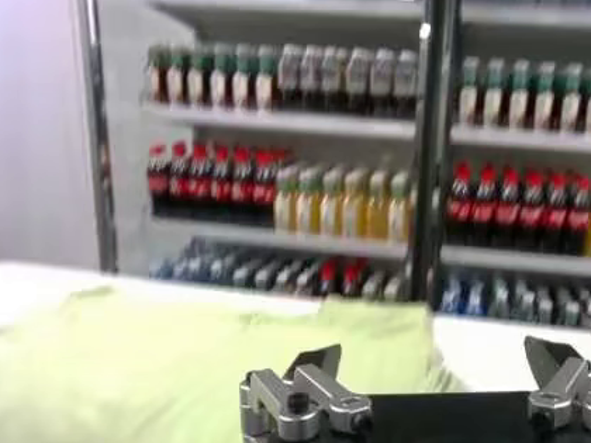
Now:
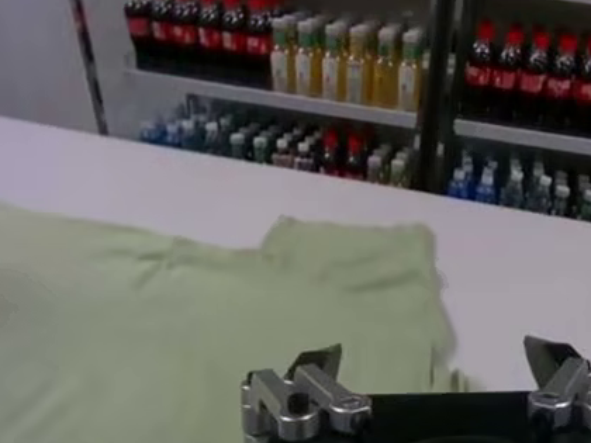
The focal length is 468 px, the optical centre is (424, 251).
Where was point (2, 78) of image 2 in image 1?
[14, 232]
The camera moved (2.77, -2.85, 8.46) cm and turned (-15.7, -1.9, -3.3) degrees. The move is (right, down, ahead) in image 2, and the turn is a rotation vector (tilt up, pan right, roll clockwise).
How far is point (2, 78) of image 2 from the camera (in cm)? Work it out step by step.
Match in image 1: (14, 232)
Lens distortion: small
Without the rotation = (14, 232) rotated by (15.7, 1.9, 3.3) degrees = (24, 77)
Disparity in x = 24 - 2 = 22 px
Pixels from centre = 24 - 424 = -400 px
Depth = (focal length * move right - pixels from centre * move ahead) / disparity = (468 * 2.77 - (-400) * 8.46) / 22 = (1296.36 - (-3384)) / 22 = 4680.36 / 22 = 212.7 cm
